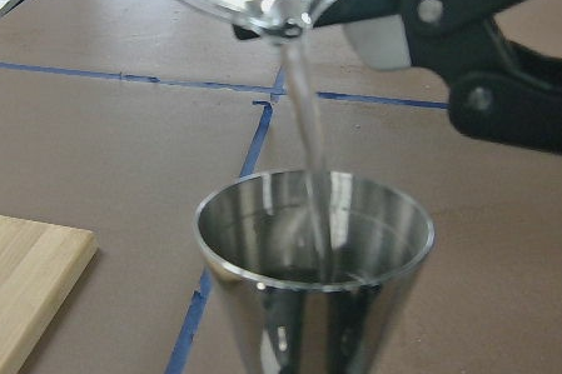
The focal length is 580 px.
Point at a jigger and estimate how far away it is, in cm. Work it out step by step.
Position in the image: (308, 335)
Opposite edges: (215, 287), (411, 287)
Size in the image = 411 − 215 = 196 px
True size ≈ 5.2 cm
Distance from the camera = focal length × true size ÷ size in the image = 580 × 5.2 ÷ 196 = 15.4 cm
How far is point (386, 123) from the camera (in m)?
0.552
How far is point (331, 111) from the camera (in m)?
0.571
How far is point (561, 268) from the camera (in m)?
0.400
